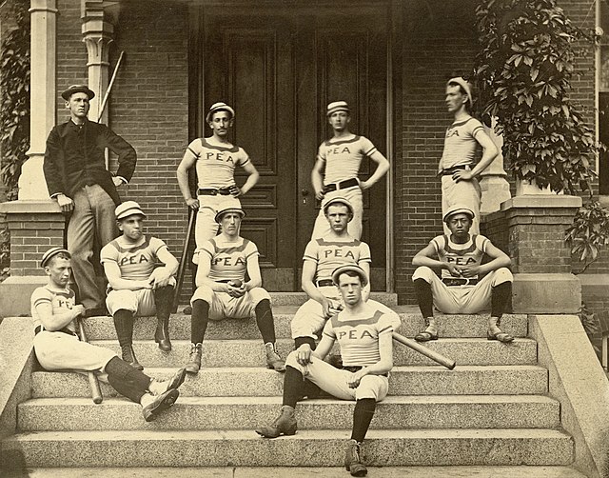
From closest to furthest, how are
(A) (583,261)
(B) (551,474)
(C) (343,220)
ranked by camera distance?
(B) (551,474) → (C) (343,220) → (A) (583,261)

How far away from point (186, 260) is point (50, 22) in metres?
2.99

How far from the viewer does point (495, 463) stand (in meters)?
6.41

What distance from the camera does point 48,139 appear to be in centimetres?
823

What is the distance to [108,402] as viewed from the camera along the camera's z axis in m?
6.81

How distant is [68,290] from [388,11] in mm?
5430

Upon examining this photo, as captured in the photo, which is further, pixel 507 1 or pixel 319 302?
pixel 507 1

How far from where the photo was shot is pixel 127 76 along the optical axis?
34.4 feet

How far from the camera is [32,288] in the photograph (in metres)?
8.40

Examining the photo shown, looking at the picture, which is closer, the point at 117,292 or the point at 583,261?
the point at 117,292

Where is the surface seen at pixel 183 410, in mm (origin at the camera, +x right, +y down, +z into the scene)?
(-934, 1323, 6723)

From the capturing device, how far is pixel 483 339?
25.2 ft

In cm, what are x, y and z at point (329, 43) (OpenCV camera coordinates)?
(30, -236, 1054)

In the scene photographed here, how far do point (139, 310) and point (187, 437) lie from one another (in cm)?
154

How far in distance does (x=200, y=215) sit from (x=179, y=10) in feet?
11.1

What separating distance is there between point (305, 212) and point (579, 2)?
419cm

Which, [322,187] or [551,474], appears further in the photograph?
[322,187]

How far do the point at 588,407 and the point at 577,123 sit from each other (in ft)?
10.4

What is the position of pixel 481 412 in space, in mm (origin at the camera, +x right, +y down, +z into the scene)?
(1370, 1348, 6777)

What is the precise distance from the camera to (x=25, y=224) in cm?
846

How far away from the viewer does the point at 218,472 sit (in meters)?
6.25

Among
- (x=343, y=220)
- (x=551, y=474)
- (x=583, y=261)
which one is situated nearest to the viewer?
(x=551, y=474)

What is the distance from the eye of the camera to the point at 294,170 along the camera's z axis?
1051 cm
